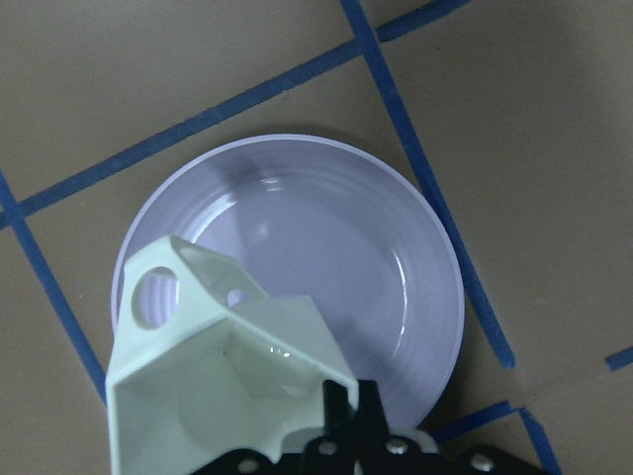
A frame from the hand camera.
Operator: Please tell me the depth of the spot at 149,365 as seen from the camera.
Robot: 176 mm
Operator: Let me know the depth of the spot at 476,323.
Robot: 283 mm
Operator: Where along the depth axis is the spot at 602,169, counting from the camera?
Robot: 270 mm
